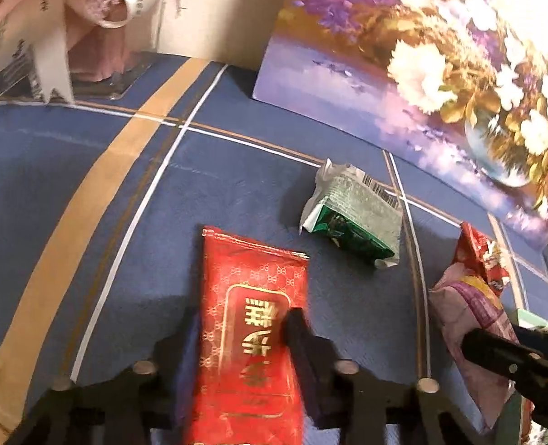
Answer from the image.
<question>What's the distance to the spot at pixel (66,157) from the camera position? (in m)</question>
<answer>0.152</answer>
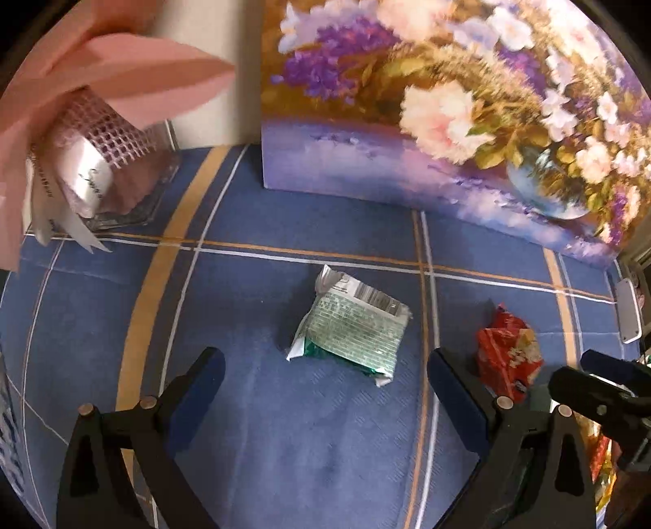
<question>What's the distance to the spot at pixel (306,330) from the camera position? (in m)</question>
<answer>0.147</answer>
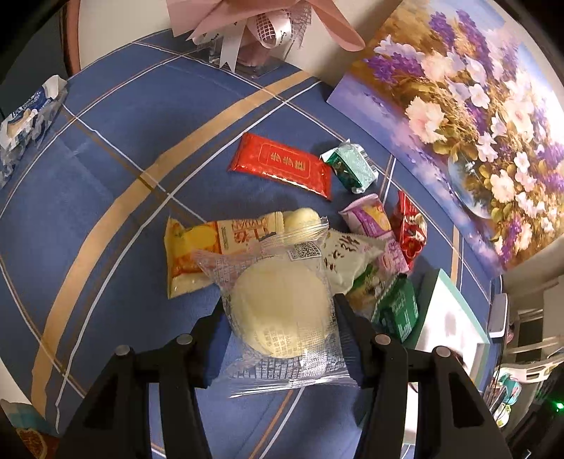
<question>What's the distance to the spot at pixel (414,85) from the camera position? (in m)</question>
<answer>0.224</answer>
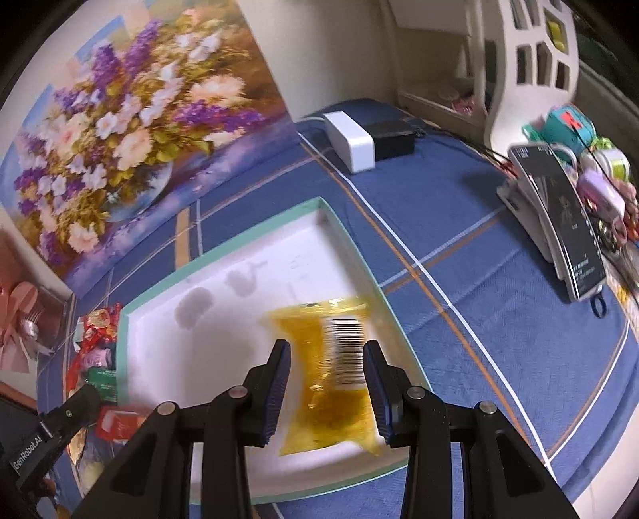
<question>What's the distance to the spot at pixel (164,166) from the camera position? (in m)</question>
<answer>0.298</answer>
